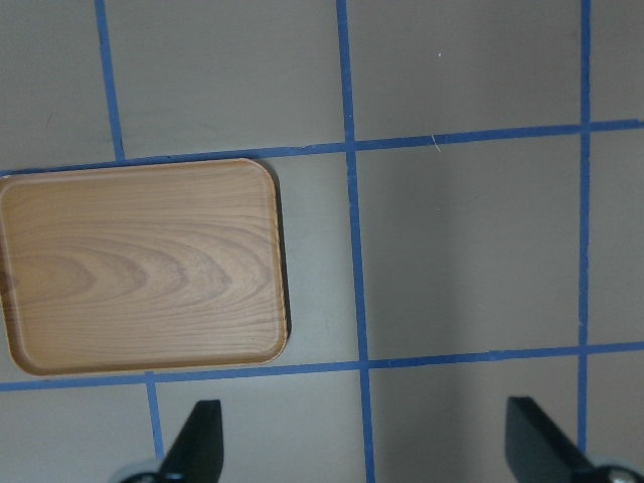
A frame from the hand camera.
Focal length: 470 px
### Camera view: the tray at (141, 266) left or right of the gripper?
Left.

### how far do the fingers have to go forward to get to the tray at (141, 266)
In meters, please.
Approximately 0.341 meters.

